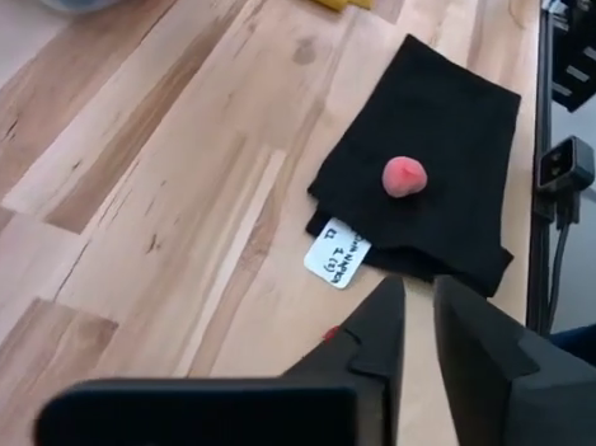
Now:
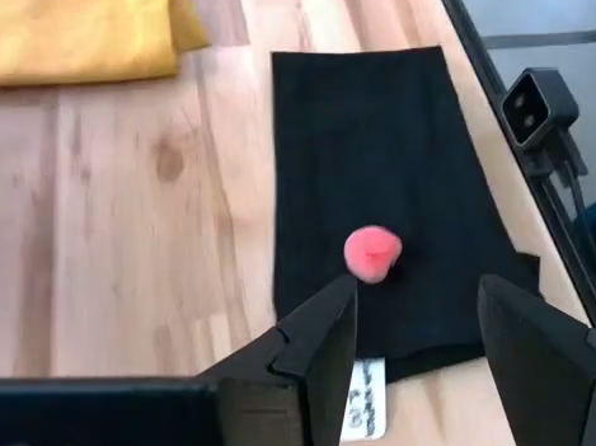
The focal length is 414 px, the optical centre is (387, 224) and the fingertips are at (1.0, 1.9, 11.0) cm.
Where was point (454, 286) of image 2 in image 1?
[446, 228]
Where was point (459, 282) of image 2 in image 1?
[452, 231]
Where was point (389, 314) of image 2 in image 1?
[391, 218]
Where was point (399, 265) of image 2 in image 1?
[416, 197]
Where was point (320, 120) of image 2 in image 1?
[415, 89]
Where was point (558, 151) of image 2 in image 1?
[565, 203]
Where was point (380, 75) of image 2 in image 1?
[470, 89]
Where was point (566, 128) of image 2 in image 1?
[578, 189]
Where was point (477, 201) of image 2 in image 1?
[492, 194]
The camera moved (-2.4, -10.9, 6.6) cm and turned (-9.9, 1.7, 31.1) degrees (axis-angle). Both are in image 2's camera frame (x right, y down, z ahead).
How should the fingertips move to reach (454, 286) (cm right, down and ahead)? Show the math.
Same point in image 1: (446, 228)
Lens distortion: small
Corrected for the turn = (446, 228) rotated by (9.9, -1.7, -31.1) degrees = (409, 131)
Shift in y = 131 - 286 = -155 px
Pixels from centre = 131 - 224 = -93 px
Depth = (focal length · move down - pixels from centre · move ahead) / shift = (414 · (-10.9) - (-93) · 6.6) / (-155) = (-4512.6 - (-613.8)) / (-155) = -3898.8 / (-155) = 25.2 cm
Right of the camera = (x - centre x) · depth / focal length = (454 - 387) · 25.2 / 414 = 4.1 cm
Down from the camera = (y - centre y) · depth / focal length = (286 - 224) · 25.2 / 414 = 3.8 cm
Offset = (right, down, depth) - fingertips = (4.1, 3.8, 25.2) - (1.0, 1.9, 11.0) = (3.1, 1.9, 14.2) cm
Between the fingers? no
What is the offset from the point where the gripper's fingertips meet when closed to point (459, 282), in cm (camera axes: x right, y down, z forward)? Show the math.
Same point in image 1: (452, 231)
Lens distortion: small
Corrected for the turn = (452, 231) rotated by (9.9, -1.7, -31.1) degrees = (416, 130)
Shift in y = 130 - 282 = -152 px
Pixels from centre = 130 - 224 = -94 px
Depth = (focal length · move down - pixels from centre · move ahead) / shift = (414 · (-10.9) - (-94) · 6.6) / (-152) = (-4512.6 - (-620.4)) / (-152) = -3892.2 / (-152) = 25.6 cm
Right of the camera = (x - centre x) · depth / focal length = (459 - 387) · 25.6 / 414 = 4.5 cm
Down from the camera = (y - centre y) · depth / focal length = (282 - 224) · 25.6 / 414 = 3.6 cm
Offset = (right, down, depth) - fingertips = (4.5, 3.6, 25.6) - (1.0, 1.9, 11.0) = (3.5, 1.7, 14.6) cm
Between the fingers? no
